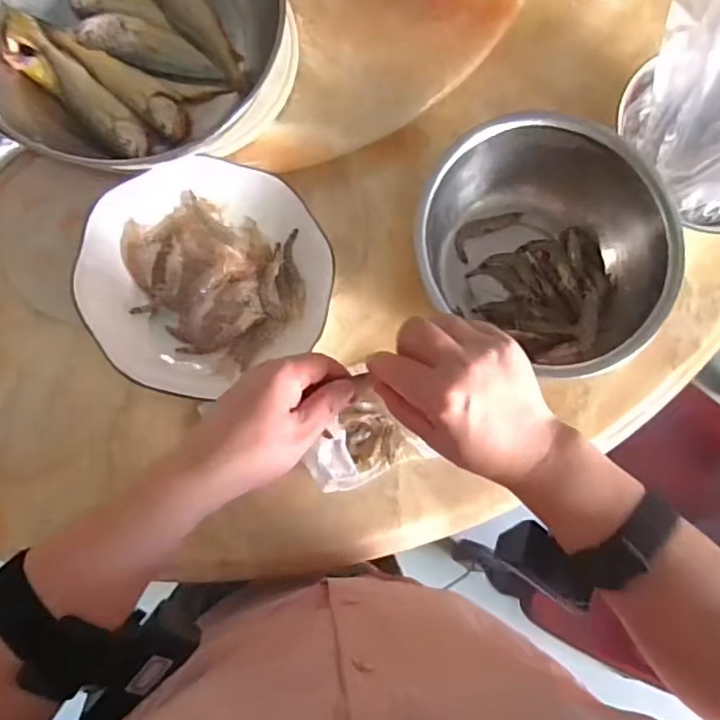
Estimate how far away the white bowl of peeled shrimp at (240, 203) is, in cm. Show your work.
Opposite edges: (72, 279), (333, 279)
Actual span: about 21.5 cm
Span in pixels = 333 - 72 = 261 px
Focal length: about 570 px
Distance = focal length * actual span / span in pixels = 570 * 21.5 / 261 = 47.0 cm
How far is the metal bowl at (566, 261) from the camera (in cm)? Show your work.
Opposite edges: (416, 248), (685, 248)
Actual span: about 22.6 cm
Span in pixels = 685 - 416 = 269 px
Distance = focal length * actual span / span in pixels = 570 * 22.6 / 269 = 47.9 cm
